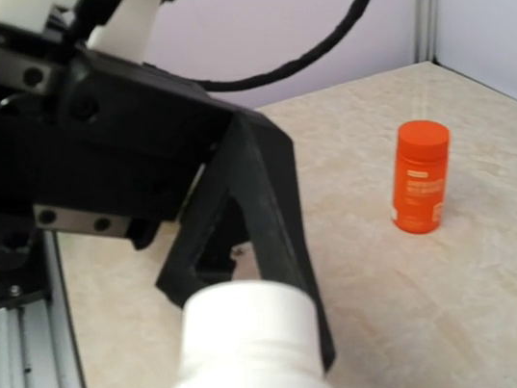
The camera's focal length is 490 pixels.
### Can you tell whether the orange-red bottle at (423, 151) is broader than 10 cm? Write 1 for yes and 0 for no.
0

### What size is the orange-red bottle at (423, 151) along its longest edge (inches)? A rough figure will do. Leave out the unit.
5

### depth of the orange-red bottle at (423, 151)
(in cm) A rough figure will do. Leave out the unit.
44

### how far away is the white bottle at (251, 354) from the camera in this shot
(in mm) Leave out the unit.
83

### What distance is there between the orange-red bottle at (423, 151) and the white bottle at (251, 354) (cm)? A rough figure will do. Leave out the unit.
40

